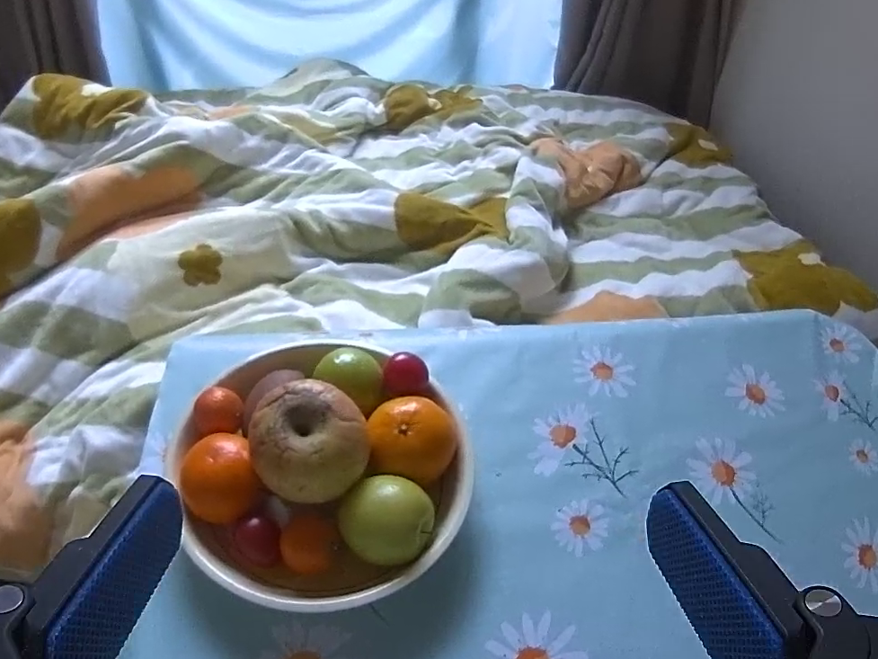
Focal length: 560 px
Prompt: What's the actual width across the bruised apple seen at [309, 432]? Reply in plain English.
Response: The estimated width of the bruised apple seen at [309, 432] is 0.065 m.

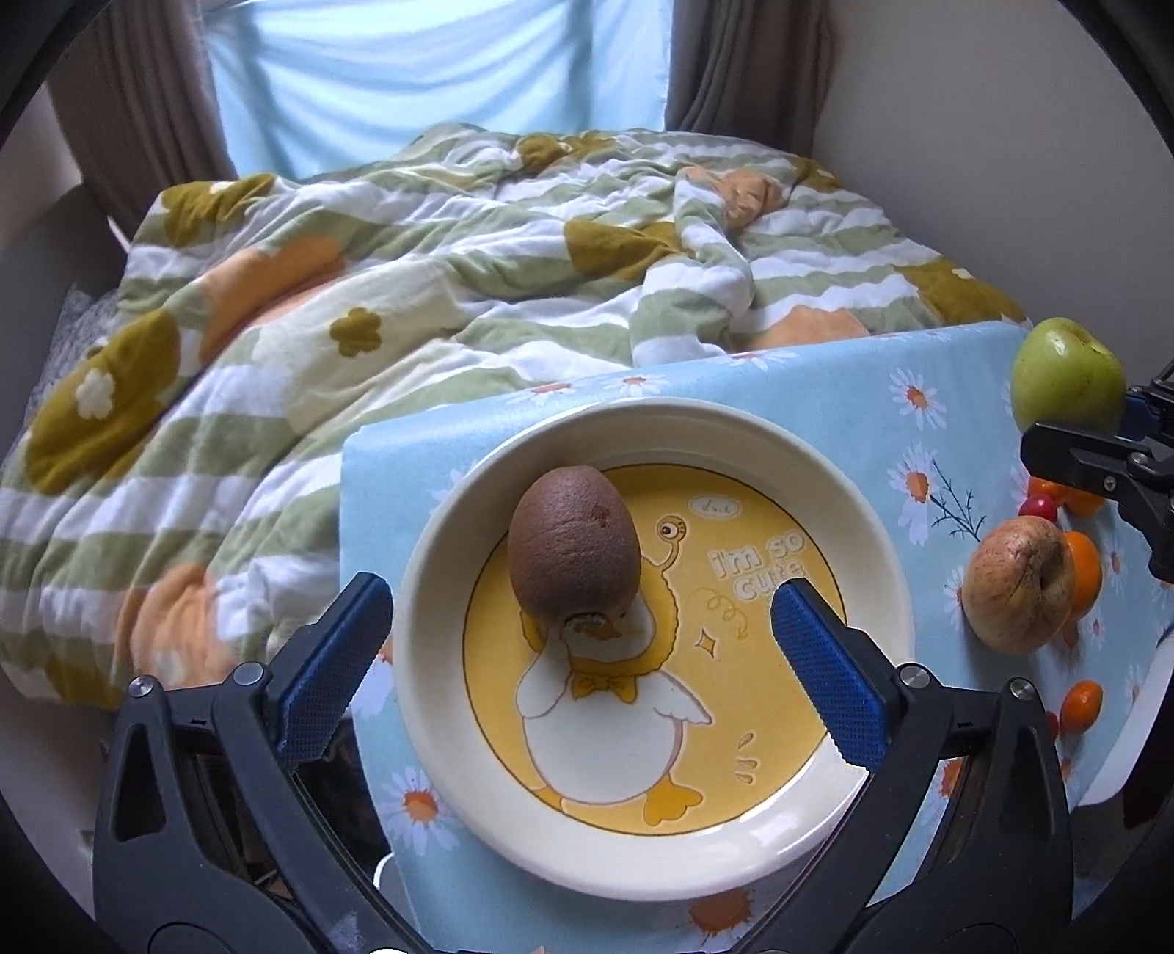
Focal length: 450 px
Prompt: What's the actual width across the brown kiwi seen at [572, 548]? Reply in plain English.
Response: The estimated width of the brown kiwi seen at [572, 548] is 0.046 m.

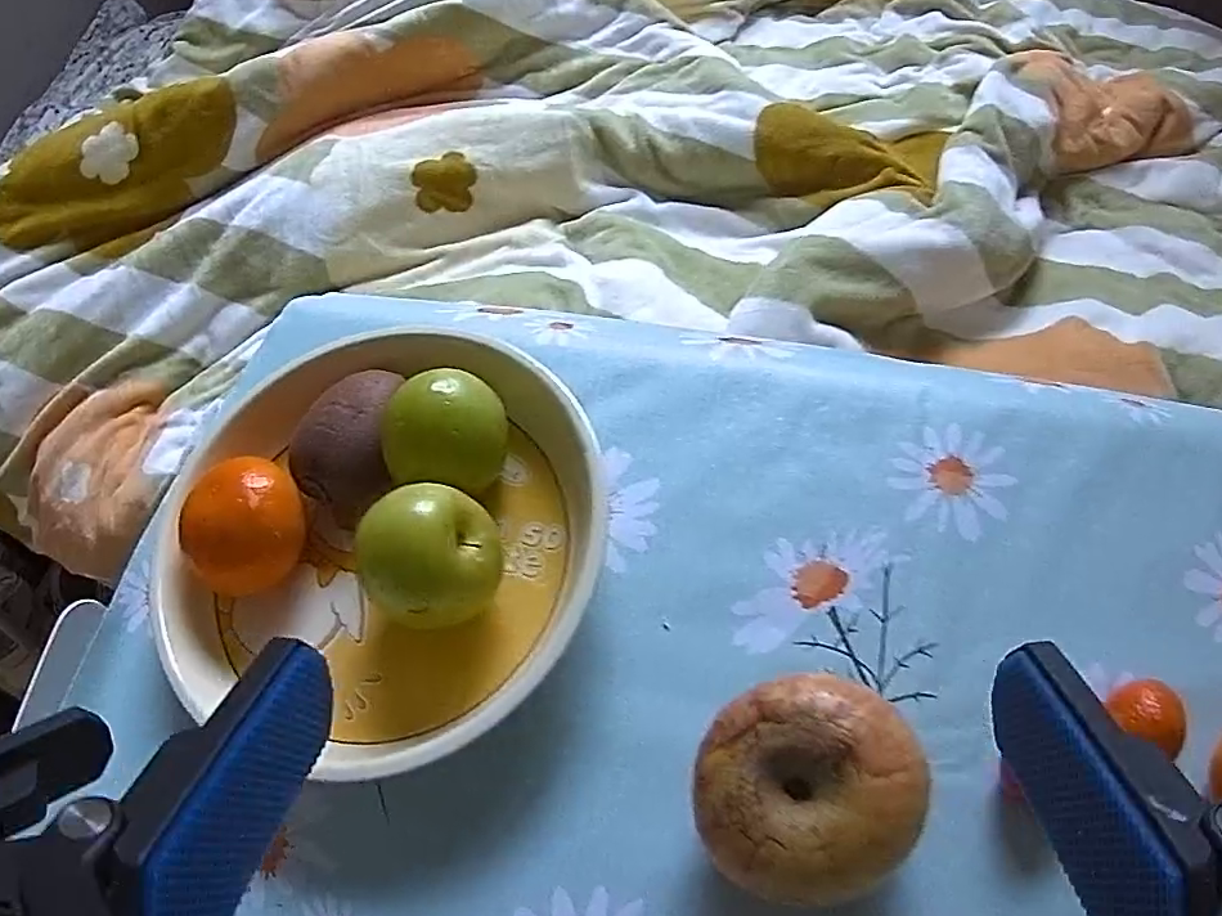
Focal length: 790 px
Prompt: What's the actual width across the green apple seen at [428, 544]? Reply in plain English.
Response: The estimated width of the green apple seen at [428, 544] is 0.052 m.

